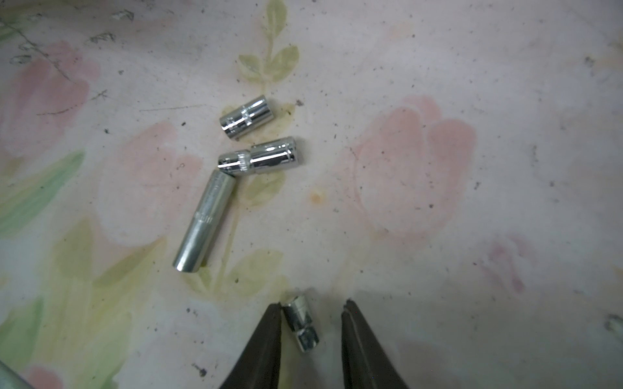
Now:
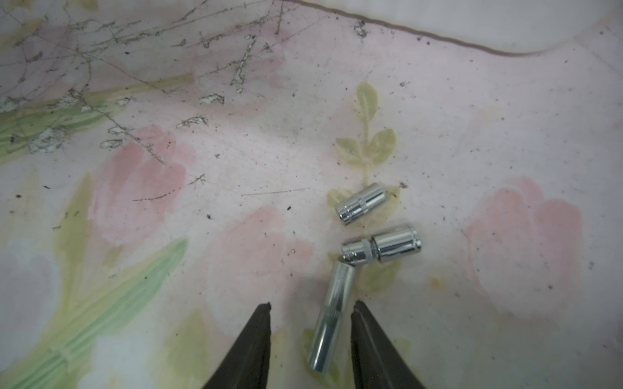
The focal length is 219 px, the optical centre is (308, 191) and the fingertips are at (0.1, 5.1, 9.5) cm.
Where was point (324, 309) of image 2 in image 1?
[197, 215]
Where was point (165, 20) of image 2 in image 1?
out of view
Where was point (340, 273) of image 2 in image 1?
[216, 180]
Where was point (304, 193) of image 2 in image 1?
[200, 109]
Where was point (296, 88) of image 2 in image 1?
[206, 4]
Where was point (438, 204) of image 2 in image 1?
[332, 122]
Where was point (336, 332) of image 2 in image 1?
[209, 239]
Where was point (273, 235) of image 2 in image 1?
[165, 150]
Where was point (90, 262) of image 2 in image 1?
out of view
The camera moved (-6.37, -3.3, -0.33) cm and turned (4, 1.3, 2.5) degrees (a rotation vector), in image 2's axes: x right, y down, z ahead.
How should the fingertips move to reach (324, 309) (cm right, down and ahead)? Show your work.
Match in image 1: (197, 215)
Lens distortion: small
Without the rotation = (197, 215) rotated by (-4, -1.3, -2.5) degrees = (191, 236)
Disparity in x = 191 - 324 = -133 px
Pixels from centre = 191 - 308 = -117 px
Depth = (focal length × move right - pixels from centre × move ahead) / disparity = (219 × (-6.37) - (-117) × (-0.33)) / (-133) = (-1395.03 - 38.61) / (-133) = -1433.64 / (-133) = 10.8 cm
Right of the camera ≈ 0.8 cm
Down from the camera ≈ 5.4 cm
Offset = (right, down, depth) - fingertips = (0.8, 5.4, 10.8) - (0.1, 5.1, 9.5) = (0.7, 0.3, 1.3) cm
Between the fingers? maybe
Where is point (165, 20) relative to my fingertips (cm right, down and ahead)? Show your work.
Match in image 1: out of view, so can't triangulate
Depth by eye ≈ 17.2 cm
Right of the camera ≈ -11.2 cm
Down from the camera ≈ -12.6 cm
Offset = (right, down, depth) - fingertips = (-11.2, -12.6, 17.2) - (0.1, 5.1, 9.5) = (-11.3, -17.7, 7.7) cm
Between the fingers? no
